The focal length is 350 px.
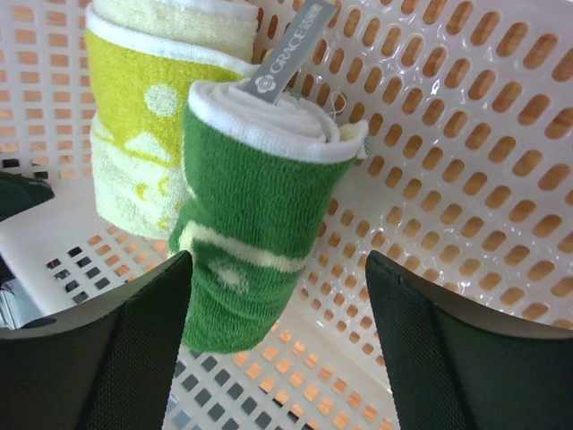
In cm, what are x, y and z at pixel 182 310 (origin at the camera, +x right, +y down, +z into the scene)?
(-3.9, 3.7, 13.3)

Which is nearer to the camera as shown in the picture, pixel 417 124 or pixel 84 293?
pixel 417 124

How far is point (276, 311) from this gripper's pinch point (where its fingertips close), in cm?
2.3

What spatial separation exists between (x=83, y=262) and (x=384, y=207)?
0.190 m

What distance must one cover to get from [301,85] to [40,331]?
0.148 meters

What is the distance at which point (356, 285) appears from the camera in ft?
0.635

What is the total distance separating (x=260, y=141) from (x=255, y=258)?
1.89 inches

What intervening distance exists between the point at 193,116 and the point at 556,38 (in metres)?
0.122

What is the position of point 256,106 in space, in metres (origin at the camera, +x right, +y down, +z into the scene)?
(-0.009, -0.037, 0.120)

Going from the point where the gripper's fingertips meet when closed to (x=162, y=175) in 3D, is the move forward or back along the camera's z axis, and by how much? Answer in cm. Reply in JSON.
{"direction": "forward", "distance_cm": 2.7}

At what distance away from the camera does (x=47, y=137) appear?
0.680 feet

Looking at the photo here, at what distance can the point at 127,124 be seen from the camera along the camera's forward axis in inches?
6.34

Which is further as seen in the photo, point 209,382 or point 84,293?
point 84,293

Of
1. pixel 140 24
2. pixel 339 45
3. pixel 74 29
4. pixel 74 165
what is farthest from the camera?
pixel 74 165

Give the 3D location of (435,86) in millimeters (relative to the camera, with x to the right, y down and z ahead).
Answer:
(61, -51, 138)

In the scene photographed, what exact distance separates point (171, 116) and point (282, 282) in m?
0.088

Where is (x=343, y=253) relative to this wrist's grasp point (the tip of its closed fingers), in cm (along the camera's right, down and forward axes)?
(3.5, 0.1, 4.3)

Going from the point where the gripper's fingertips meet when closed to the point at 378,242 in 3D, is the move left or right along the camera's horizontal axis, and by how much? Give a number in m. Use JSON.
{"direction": "right", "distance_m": 0.050}

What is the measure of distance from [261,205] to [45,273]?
16.8 centimetres

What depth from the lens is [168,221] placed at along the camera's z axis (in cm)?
19.4

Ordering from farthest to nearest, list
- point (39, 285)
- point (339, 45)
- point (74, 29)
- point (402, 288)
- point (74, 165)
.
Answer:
point (74, 165), point (39, 285), point (74, 29), point (339, 45), point (402, 288)

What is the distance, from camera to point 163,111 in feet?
0.506

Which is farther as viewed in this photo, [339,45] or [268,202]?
[339,45]

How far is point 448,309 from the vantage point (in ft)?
0.276

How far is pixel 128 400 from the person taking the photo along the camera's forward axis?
0.287 feet

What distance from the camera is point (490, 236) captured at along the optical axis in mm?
144

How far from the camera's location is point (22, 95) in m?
0.185
